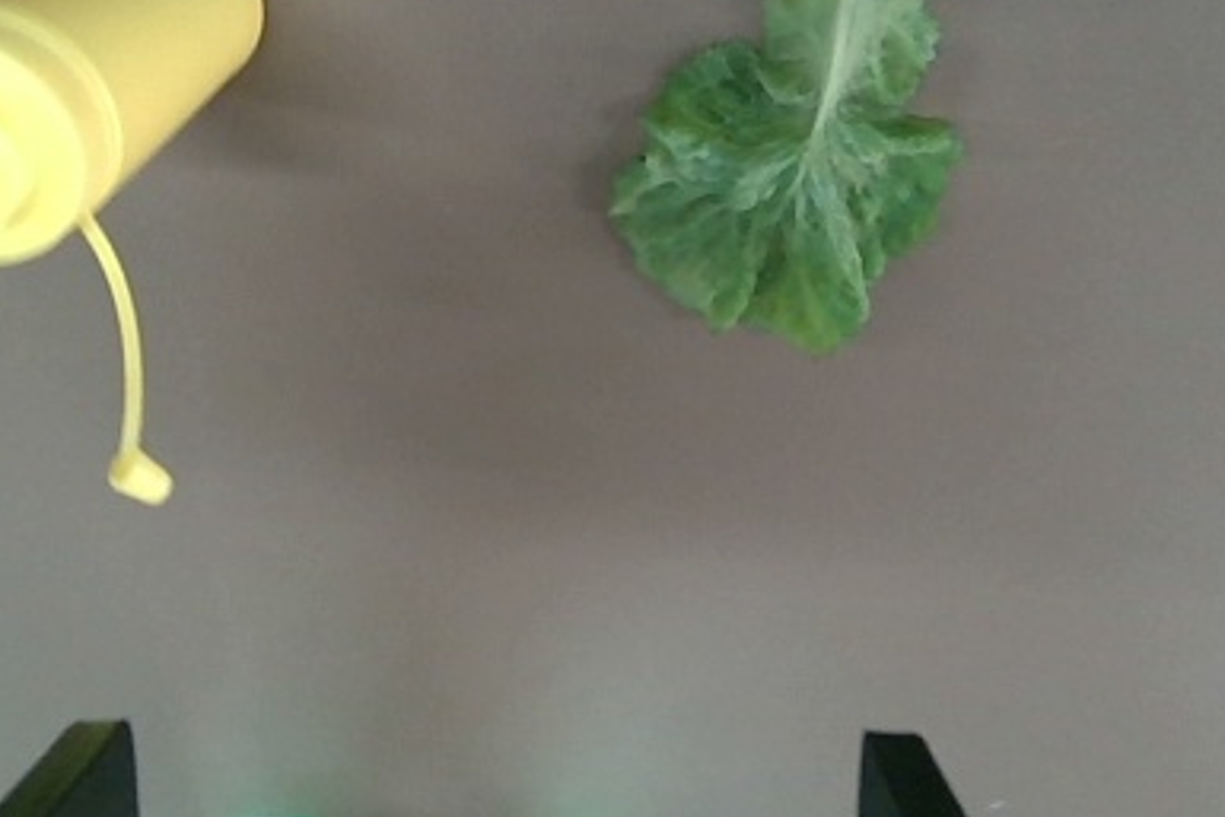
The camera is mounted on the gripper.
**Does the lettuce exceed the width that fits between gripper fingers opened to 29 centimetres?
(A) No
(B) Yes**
A

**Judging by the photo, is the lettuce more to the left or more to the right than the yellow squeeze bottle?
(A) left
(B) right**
B

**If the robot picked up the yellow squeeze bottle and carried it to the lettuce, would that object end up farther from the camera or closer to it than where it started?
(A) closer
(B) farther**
B

